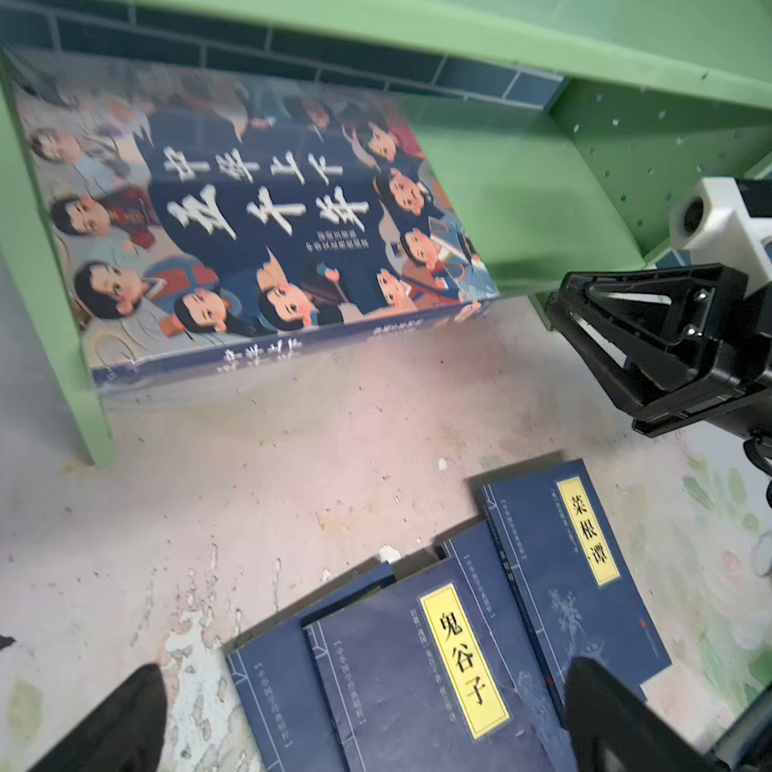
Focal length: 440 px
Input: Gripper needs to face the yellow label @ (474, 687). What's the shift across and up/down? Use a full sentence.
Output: Before approaching the yellow label @ (474, 687), the arm must first move 8.2 centimeters right and 20.9 centimeters down.
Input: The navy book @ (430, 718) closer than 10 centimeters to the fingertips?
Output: no
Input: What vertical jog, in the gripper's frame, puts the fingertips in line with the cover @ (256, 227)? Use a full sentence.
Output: To bring the jaws onto the cover @ (256, 227) vertically in the wrist view, the gripper should travel 7.1 centimeters up.
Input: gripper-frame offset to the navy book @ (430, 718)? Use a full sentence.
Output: It's 4.8 centimeters right, 21.1 centimeters down and 12.2 centimeters forward in the gripper's frame.
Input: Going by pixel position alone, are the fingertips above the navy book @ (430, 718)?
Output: Yes.
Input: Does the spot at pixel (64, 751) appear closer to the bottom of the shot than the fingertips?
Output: Yes.
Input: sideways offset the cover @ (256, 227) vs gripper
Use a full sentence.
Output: The sideways correction needed to align the end effector with the cover @ (256, 227) is 5.3 centimeters left.
